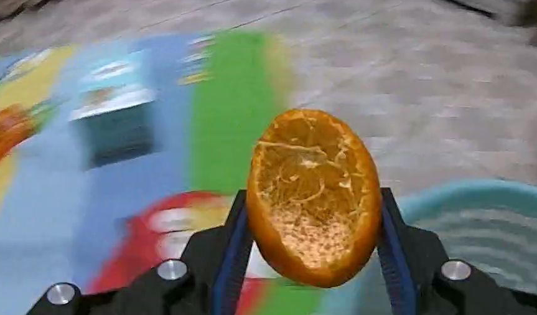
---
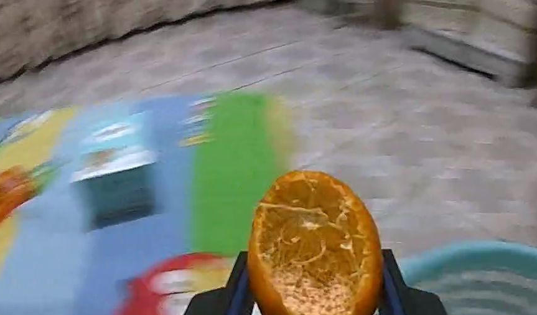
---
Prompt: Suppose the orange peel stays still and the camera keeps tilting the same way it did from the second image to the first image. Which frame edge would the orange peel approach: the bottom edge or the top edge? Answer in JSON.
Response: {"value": "the top edge"}

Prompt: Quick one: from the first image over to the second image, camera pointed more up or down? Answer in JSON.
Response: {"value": "up"}

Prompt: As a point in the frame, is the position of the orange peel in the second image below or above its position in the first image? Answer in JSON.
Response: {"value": "below"}

